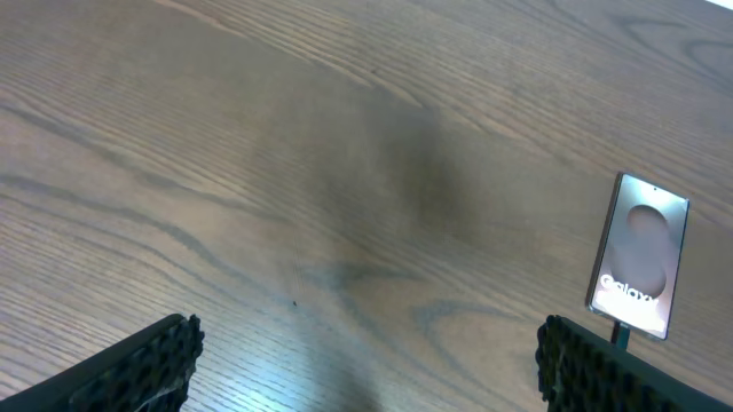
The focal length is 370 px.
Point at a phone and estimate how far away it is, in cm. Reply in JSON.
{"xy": [639, 250], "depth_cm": 38.8}
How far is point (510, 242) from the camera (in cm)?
38.0
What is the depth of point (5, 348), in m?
0.31
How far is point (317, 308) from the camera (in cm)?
34.2
